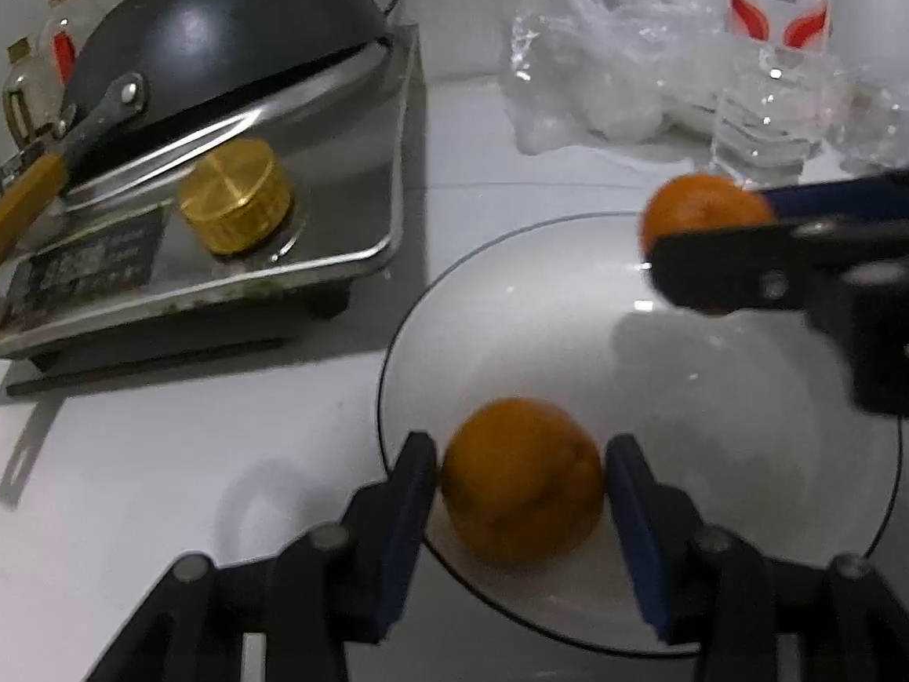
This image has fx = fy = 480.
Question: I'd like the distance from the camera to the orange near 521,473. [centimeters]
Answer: The camera is separated from the orange near 521,473 by 10.3 centimeters.

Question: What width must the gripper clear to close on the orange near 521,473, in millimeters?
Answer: To grasp the orange near 521,473, the gripper must open about 39 millimeters.

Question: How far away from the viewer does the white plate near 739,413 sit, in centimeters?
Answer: The white plate near 739,413 appears at a camera distance of 16.0 centimeters.

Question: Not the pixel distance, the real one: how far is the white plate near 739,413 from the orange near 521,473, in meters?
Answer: The vector from the white plate near 739,413 to the orange near 521,473 has a length of 0.098 meters.

